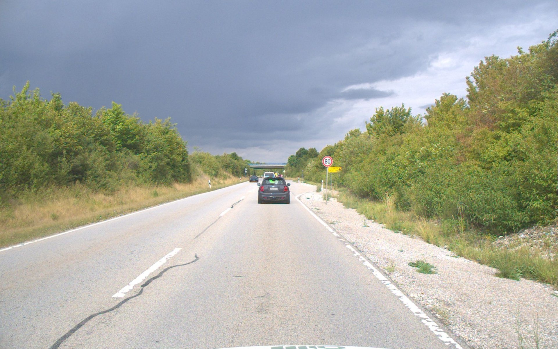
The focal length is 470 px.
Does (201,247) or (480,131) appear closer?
(201,247)

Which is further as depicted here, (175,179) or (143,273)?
(175,179)

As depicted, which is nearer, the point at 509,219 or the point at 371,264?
the point at 371,264

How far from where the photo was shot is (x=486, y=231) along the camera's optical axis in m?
12.2

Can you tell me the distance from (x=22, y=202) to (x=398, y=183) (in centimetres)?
1517

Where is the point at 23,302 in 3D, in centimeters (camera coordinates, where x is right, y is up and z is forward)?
(-316, -151, 569)

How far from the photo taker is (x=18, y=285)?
6468mm

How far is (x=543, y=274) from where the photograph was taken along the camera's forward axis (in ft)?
26.4

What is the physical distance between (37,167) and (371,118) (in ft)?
130

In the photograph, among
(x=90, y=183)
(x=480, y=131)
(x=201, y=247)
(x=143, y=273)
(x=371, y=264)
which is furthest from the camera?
(x=90, y=183)

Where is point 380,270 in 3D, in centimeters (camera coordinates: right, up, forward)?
(157, -153, 763)

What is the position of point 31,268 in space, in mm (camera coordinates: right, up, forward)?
(-4156, -1526, 7731)

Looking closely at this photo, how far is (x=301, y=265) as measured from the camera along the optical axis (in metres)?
8.05

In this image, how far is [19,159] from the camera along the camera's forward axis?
19.6m

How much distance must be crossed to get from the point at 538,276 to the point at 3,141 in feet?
62.3

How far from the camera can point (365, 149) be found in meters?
43.7

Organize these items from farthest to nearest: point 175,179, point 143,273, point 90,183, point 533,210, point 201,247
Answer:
point 175,179 → point 90,183 → point 533,210 → point 201,247 → point 143,273

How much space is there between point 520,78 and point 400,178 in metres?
6.91

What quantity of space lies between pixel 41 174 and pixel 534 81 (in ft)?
66.9

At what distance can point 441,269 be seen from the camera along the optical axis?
832 centimetres

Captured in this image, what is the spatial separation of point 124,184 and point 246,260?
26265mm

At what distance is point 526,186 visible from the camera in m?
12.6

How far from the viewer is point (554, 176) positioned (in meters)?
10.8
